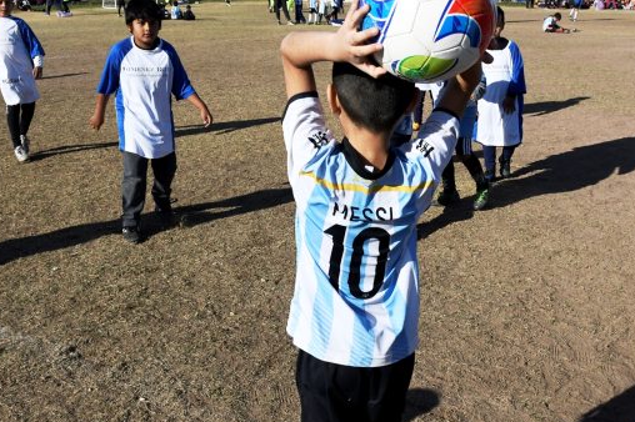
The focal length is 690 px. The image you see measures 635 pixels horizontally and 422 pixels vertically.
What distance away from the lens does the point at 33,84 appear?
8.79m

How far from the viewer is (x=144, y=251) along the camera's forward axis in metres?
5.98

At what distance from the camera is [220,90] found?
1391 cm

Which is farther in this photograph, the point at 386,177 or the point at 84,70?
the point at 84,70

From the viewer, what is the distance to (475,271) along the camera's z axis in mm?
5512

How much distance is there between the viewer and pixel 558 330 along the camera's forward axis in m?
4.59

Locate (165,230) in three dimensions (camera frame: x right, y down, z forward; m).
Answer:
(-1.41, 0.18, 6.48)

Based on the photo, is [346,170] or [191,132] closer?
[346,170]

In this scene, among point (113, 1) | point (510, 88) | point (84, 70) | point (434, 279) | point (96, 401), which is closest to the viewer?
point (96, 401)

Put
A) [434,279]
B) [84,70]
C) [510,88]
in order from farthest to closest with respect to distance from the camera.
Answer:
[84,70], [510,88], [434,279]

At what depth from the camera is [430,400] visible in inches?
151

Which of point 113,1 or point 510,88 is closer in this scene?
point 510,88

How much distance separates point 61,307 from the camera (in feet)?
16.3

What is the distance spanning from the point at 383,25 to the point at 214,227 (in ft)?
15.8

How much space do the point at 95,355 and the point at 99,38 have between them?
2131 centimetres

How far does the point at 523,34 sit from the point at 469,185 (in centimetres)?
1977

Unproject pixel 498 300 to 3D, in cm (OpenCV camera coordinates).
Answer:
(132, 65, 502)

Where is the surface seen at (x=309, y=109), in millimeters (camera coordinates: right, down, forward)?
(-26, -331, 2235)

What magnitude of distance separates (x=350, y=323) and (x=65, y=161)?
7330mm

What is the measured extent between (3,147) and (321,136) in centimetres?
840

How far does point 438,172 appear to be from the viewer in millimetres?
2218

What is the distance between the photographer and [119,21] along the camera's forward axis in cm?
3105

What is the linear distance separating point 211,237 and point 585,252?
129 inches
